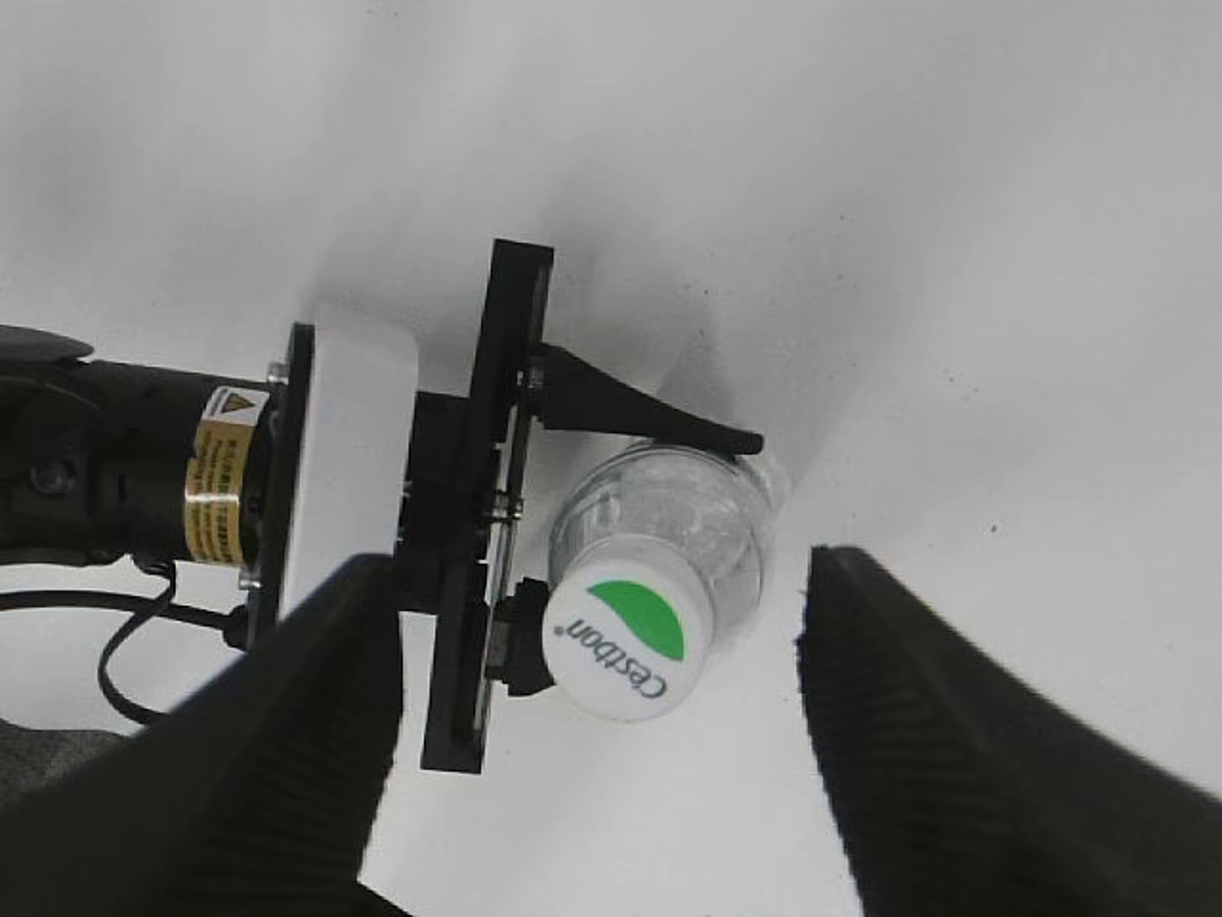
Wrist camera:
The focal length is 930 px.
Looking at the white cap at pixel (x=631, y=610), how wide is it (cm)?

Something like 3.1 centimeters.

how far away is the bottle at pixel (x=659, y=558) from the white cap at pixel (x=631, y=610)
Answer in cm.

Estimated: 1.2 centimeters.

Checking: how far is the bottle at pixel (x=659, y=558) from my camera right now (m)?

0.180 meters from the camera.

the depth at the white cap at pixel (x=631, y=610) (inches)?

Around 6.9 inches.

